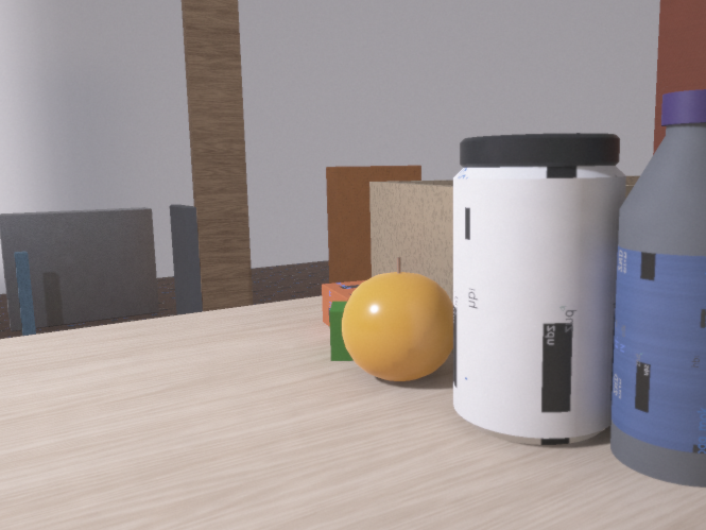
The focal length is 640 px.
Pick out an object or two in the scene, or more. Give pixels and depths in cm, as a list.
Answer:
- jar [536, 284]: 28.8 cm
- bottle [693, 302]: 24.9 cm

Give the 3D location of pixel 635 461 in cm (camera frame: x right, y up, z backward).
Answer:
(12.4, -8.7, -27.5)

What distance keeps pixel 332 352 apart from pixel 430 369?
88 millimetres

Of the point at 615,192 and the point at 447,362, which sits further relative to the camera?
the point at 447,362

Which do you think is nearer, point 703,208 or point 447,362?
point 703,208

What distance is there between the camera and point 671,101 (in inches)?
10.28

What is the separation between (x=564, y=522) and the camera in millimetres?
238

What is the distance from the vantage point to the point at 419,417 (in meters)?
0.344

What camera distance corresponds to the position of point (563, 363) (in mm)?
292

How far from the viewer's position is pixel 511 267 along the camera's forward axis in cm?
29.1

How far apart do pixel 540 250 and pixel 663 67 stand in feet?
2.630

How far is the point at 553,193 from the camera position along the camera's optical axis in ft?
0.921

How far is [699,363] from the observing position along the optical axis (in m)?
0.252

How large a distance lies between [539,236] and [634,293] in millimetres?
47

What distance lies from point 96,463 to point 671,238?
0.899ft

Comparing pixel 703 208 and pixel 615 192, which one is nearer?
pixel 703 208

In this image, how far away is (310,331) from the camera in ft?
1.754

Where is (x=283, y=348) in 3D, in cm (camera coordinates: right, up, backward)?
(-5.2, -6.4, -48.6)
